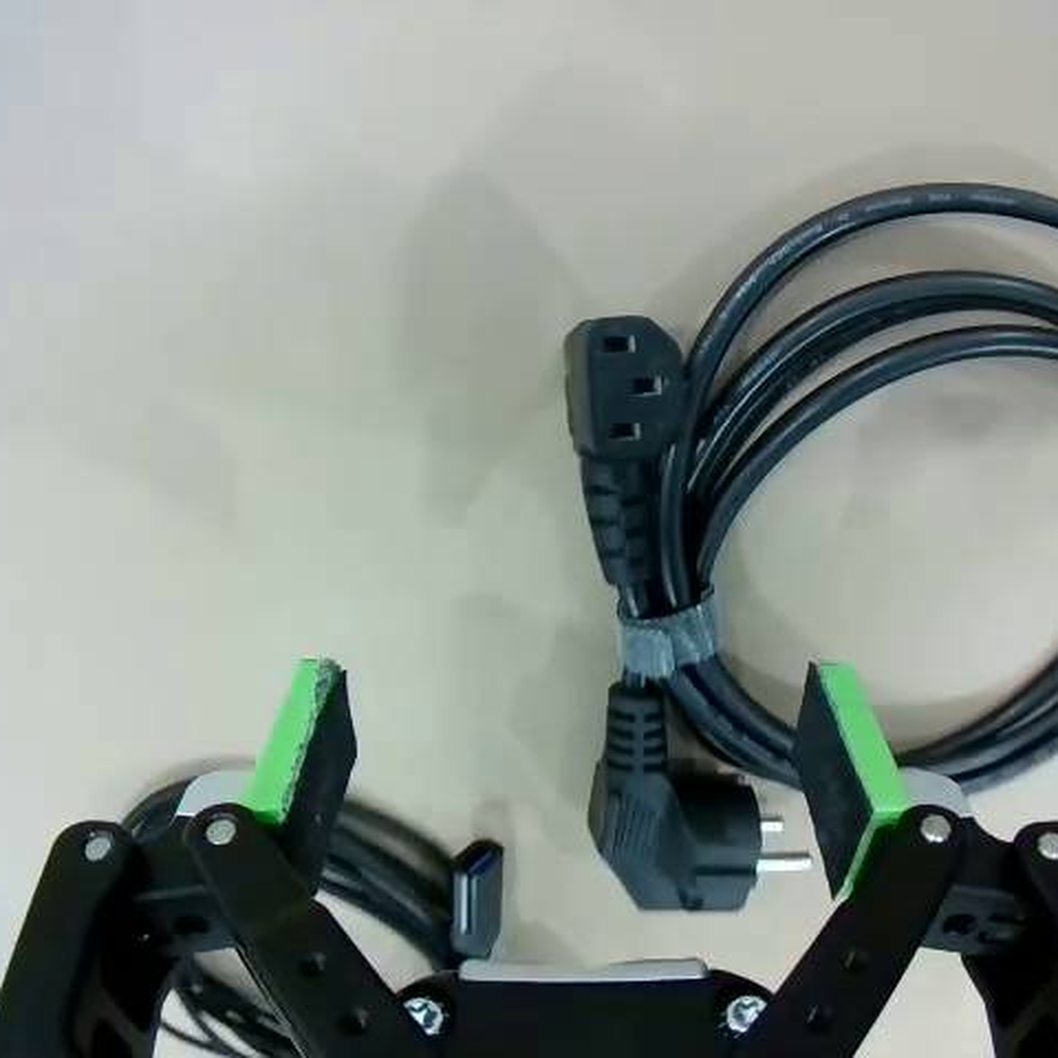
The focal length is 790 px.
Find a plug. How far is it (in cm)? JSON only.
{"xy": [677, 836], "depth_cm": 17.1}
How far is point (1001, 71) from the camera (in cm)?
12.4
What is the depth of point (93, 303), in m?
0.15
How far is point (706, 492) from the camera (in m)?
0.16
